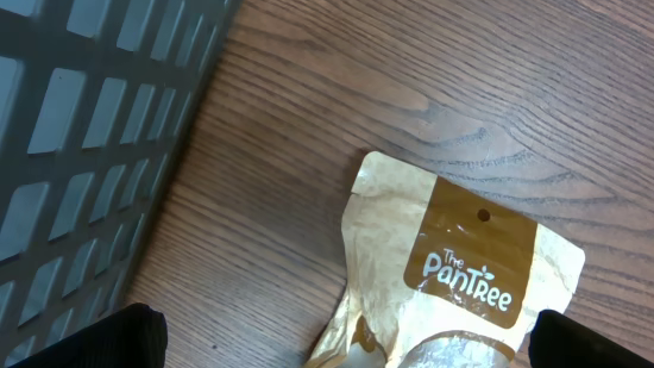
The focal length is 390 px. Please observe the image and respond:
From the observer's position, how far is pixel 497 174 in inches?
9.45

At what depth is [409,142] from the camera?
24.4cm

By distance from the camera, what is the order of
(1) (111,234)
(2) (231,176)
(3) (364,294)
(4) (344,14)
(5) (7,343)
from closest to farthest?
(5) (7,343)
(1) (111,234)
(3) (364,294)
(4) (344,14)
(2) (231,176)

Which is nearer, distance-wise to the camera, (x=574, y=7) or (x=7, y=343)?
(x=7, y=343)

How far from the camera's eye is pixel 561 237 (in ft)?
0.76

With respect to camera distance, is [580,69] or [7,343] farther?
[580,69]

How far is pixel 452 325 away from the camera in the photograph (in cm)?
20.6

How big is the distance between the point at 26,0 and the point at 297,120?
6.63 inches

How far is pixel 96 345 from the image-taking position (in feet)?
0.25

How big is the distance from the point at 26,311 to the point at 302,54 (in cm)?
18.9

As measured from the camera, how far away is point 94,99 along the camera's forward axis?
0.13 m

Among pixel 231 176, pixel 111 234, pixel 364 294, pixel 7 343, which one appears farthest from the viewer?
pixel 231 176

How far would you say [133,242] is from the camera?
22.5 cm

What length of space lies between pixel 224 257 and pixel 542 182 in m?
0.21

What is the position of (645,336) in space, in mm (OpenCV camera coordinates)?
(210, 100, 241)

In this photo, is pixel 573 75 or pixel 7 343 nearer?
pixel 7 343

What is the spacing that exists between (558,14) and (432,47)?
0.251 feet

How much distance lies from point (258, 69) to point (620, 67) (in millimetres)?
222

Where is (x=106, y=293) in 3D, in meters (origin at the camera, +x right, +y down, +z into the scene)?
(-0.122, 0.061, 0.217)

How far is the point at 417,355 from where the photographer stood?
208 millimetres

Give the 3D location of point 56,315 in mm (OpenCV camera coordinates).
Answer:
(-116, 56, 169)

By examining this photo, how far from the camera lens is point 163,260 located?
272 mm
